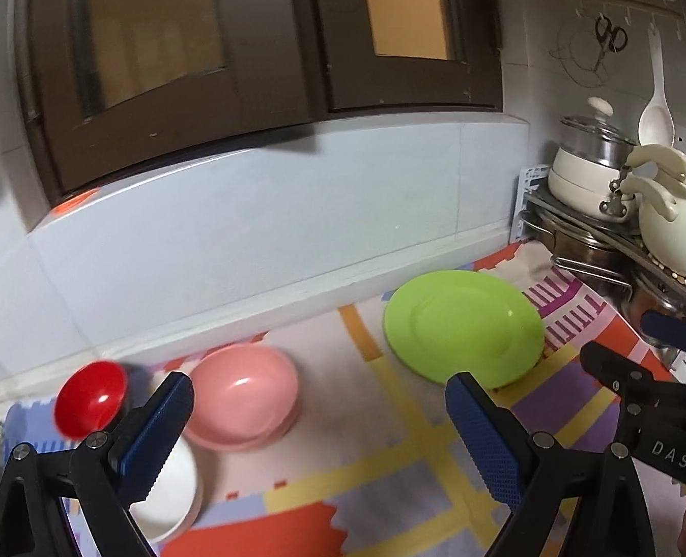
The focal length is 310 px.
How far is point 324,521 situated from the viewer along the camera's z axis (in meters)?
0.21

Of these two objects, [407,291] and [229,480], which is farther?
[407,291]

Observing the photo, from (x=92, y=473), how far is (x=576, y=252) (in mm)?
555

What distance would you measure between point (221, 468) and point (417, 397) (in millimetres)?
219

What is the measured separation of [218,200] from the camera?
0.31 metres

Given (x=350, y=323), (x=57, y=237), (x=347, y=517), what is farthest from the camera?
(x=350, y=323)

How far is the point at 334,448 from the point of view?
0.27 meters

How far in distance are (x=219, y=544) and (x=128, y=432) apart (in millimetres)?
234

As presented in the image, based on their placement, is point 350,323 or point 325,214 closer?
point 325,214

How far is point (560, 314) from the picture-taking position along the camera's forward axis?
388 mm

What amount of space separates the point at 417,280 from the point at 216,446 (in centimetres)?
34.3

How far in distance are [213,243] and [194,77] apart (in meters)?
0.19

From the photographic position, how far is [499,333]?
0.37m

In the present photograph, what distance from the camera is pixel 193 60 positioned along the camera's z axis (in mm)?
258

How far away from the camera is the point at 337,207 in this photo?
37.6 cm

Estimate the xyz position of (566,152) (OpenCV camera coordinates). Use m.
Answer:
(0.356, -0.199, 0.370)

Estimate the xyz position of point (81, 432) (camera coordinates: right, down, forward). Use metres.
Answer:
(-0.308, 0.183, 0.240)

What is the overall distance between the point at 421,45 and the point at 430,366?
18.07 inches

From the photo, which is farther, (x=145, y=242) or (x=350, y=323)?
(x=350, y=323)

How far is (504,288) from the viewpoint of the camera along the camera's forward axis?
0.42 metres

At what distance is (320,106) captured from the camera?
0.36 m

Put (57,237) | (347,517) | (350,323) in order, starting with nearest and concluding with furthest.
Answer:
1. (347,517)
2. (57,237)
3. (350,323)

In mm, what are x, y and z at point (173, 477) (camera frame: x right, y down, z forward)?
(-170, 205, 237)
